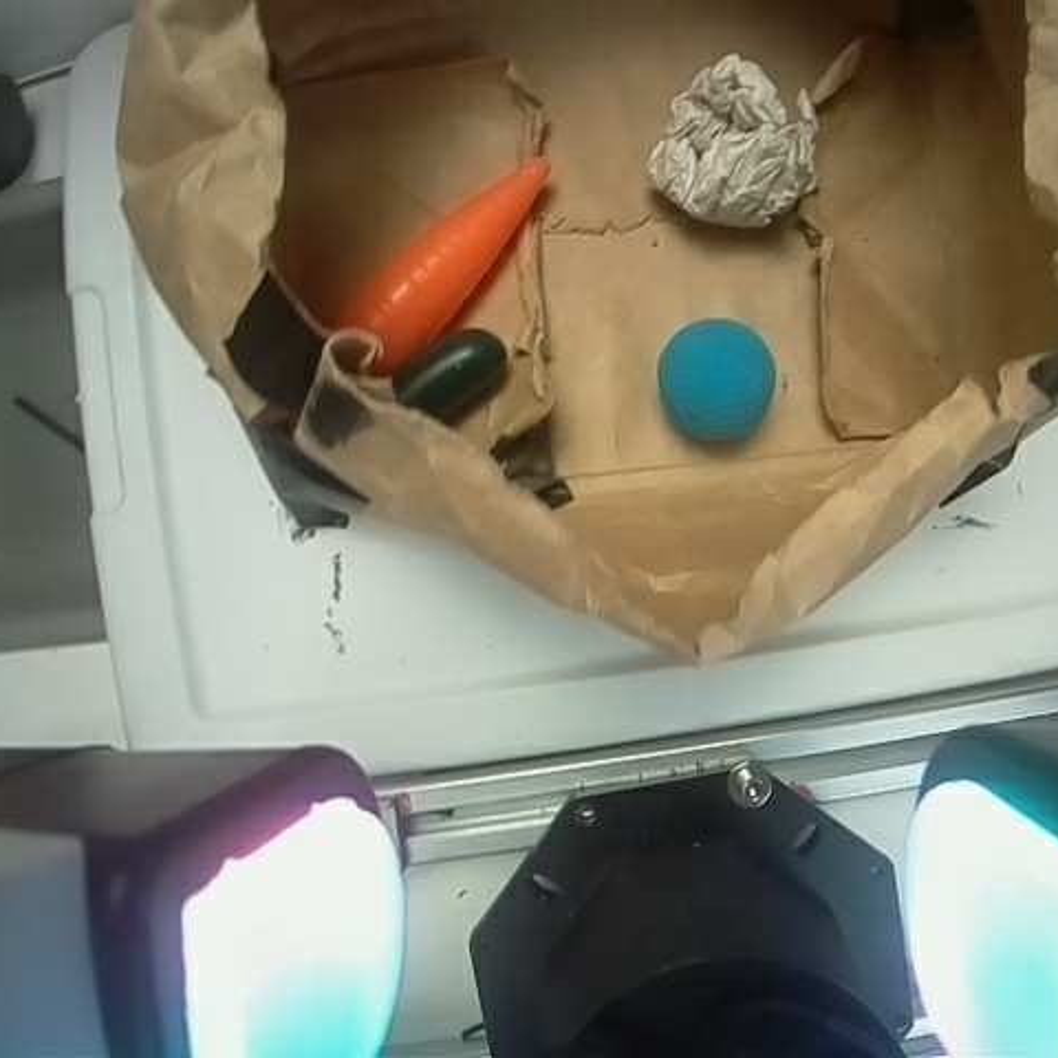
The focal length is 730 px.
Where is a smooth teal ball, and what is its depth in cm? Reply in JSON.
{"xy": [715, 382], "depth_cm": 24.1}
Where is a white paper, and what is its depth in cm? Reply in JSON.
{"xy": [732, 142], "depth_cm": 23.4}
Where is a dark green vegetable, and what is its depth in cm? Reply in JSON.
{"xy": [448, 373], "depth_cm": 24.6}
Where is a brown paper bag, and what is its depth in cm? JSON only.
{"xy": [197, 155], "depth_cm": 15.5}
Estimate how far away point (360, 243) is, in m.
0.259
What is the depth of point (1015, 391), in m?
0.144
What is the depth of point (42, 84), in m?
0.274
